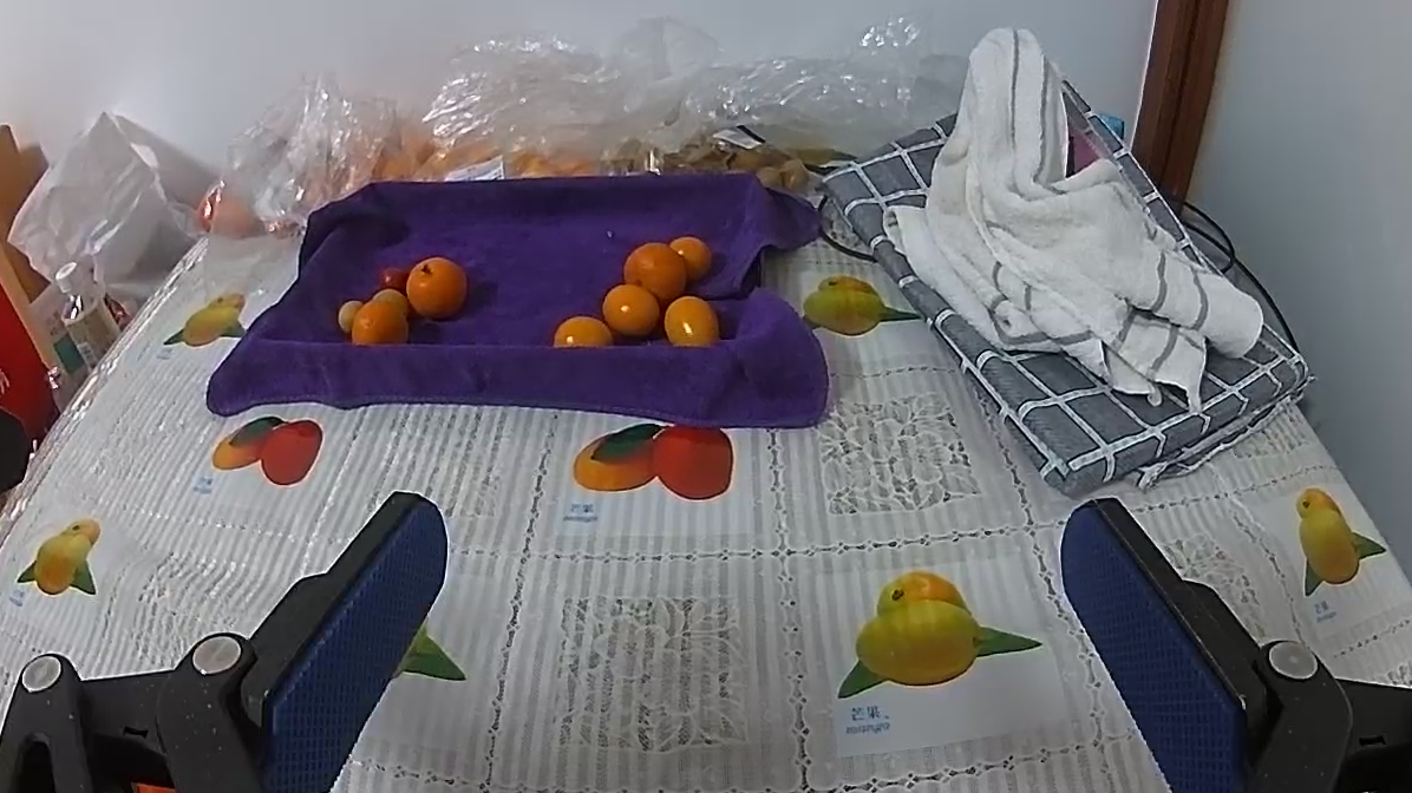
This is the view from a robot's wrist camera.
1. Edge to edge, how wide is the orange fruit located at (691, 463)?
4.2 centimeters
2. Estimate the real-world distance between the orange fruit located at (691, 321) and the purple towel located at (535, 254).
16.8 centimeters
